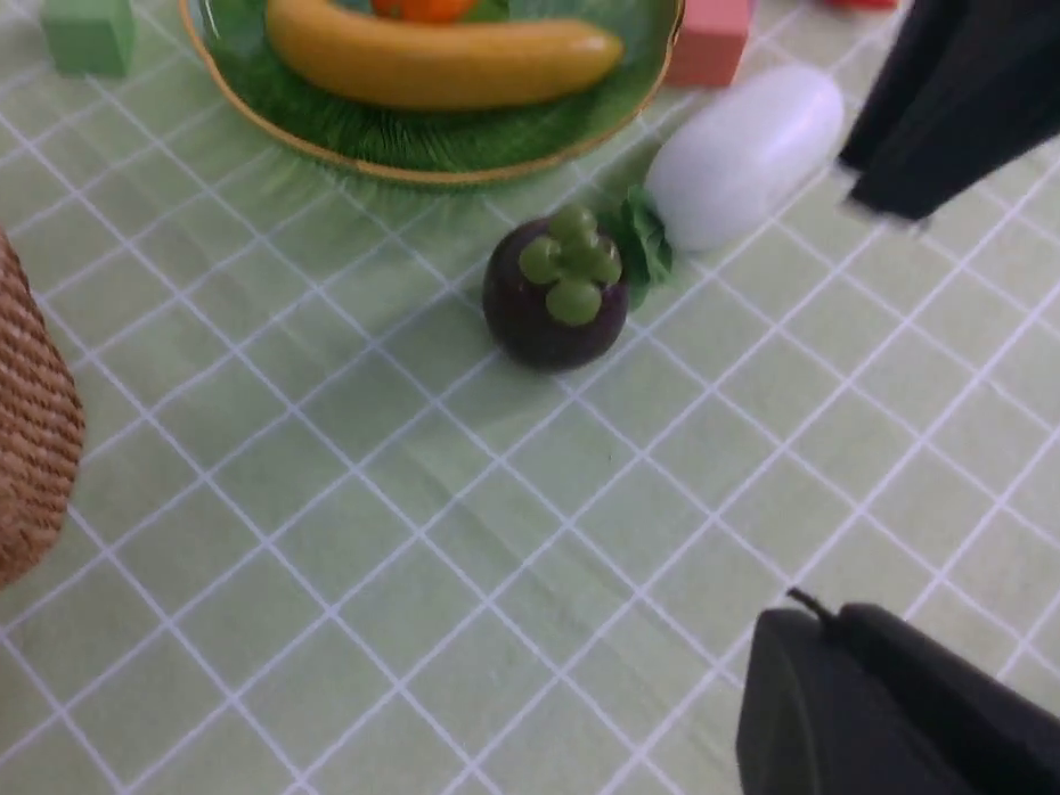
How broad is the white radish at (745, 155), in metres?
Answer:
About 0.058 m, judging by the image.
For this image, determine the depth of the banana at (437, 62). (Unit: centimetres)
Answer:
Roughly 48.4 cm from the viewpoint.
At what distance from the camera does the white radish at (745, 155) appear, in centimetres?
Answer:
I'd say 47.7 cm.
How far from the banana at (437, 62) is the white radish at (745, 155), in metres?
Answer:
About 0.150 m apart.
